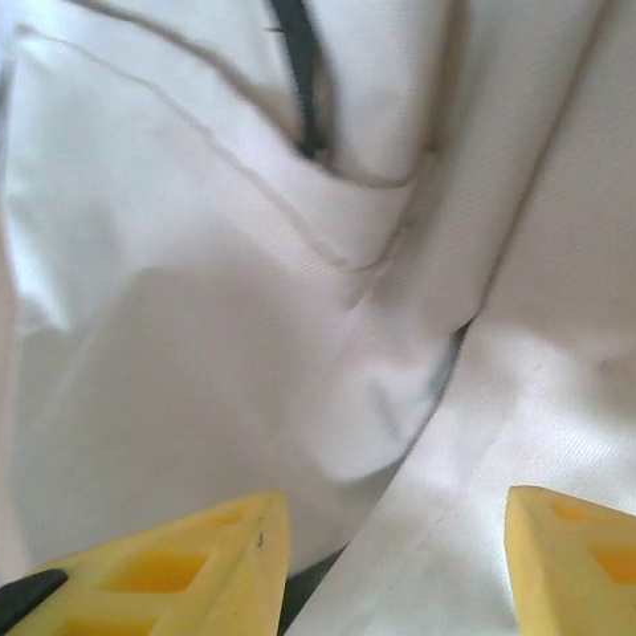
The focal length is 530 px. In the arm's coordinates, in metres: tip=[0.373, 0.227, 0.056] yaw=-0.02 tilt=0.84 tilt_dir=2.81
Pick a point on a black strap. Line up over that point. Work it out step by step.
Black strap: at (301, 40)
Where the gripper would land: (510, 451)
Gap right in the image ≈ -0.038 m
Gap up in the image ≈ 0.087 m
Image right, in the arm's axes = (cos(yaw), sin(yaw)) = (cos(-0.02), sin(-0.02)) = (1.000, -0.020)
Image up, in the arm's axes = (-sin(yaw), cos(yaw)) = (0.020, 1.000)
Move = gap right · image right + gap up · image up = -0.038 · (1.000, -0.020) + 0.087 · (0.020, 1.000) = (-0.036, 0.088) m
New position = tip + move = (0.373, 0.227) + (-0.036, 0.088) = (0.337, 0.315) m
Length of the move = √((-0.036)² + 0.088²) = 0.095 m
Already lined up (within 0.02 m)? 0.095 ≥ 0.02, so no
